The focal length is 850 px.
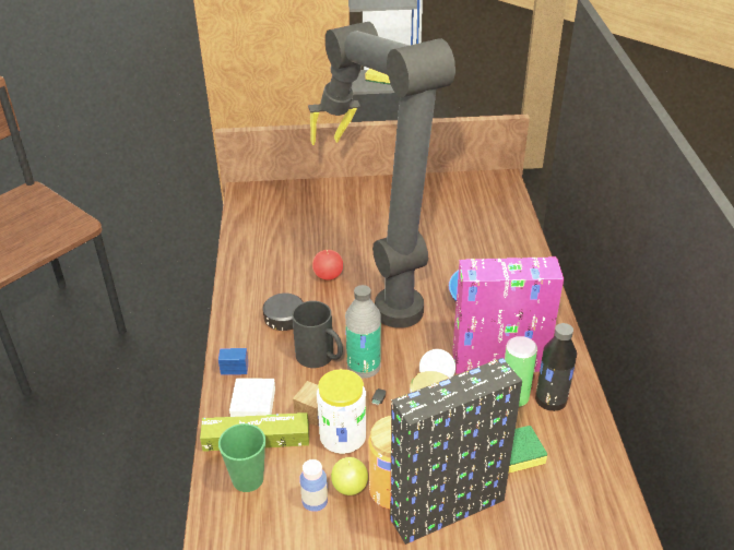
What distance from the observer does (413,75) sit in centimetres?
130.9

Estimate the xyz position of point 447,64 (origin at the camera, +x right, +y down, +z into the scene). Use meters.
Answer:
(0.125, -0.328, 1.327)

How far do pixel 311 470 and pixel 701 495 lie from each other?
636mm

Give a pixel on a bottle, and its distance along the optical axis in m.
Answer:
(314,486), 1.342 m

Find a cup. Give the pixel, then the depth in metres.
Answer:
[244, 446], 1.422 metres

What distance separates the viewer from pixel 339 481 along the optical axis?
1.376 m

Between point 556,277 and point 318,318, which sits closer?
point 556,277

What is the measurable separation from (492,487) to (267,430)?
0.395 metres

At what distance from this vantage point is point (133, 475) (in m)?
2.484

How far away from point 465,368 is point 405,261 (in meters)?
0.232

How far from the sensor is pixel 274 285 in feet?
5.989

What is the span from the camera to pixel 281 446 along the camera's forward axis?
148.3 centimetres

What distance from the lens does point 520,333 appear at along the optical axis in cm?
155.4

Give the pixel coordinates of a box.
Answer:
(272, 426)

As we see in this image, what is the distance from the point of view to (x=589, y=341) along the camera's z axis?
77.12 inches

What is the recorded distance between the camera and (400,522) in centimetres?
132.2

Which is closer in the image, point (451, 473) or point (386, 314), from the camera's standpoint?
point (451, 473)

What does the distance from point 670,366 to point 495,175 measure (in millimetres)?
799

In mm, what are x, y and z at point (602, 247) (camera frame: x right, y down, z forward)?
(505, -60, 1832)

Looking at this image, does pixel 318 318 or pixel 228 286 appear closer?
pixel 318 318

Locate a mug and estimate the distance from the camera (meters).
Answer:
(315, 338), 1.583 meters
